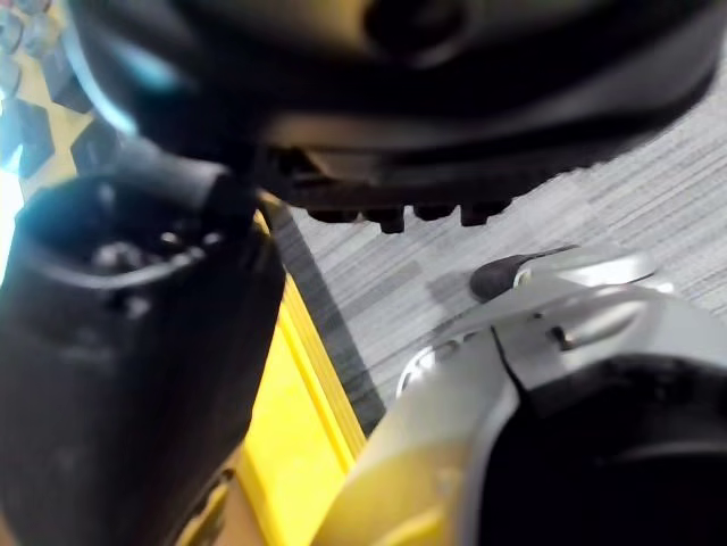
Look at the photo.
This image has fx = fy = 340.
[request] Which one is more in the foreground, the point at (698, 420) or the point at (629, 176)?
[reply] the point at (698, 420)
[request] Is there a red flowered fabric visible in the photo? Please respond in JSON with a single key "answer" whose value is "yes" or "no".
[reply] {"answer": "no"}
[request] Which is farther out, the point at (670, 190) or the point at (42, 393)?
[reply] the point at (670, 190)
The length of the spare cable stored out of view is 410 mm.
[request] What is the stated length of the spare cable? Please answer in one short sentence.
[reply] The stated length of the spare cable is 410 mm.
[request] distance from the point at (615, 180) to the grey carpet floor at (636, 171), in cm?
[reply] around 3.2 centimeters
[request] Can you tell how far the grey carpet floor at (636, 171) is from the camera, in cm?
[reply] around 54.5 centimeters
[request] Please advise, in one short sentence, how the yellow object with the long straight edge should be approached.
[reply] Approach it slowly and keep the gripper clear of its straight edge to avoid a collision.
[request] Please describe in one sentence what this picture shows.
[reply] The picture shows a close view of black and silver-grey mechanical parts, with a bright yellow object beside them and a grey streaked floor beyond.
